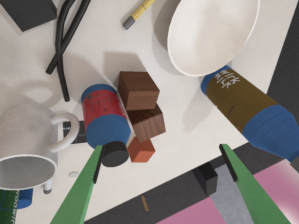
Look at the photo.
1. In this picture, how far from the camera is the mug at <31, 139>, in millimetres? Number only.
196
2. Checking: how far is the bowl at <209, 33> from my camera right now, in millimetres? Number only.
255
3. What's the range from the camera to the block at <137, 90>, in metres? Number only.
0.222
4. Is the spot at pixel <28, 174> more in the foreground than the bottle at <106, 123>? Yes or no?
No.
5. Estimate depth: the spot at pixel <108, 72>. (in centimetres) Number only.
24.5
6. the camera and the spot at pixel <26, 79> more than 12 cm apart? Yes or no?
Yes.
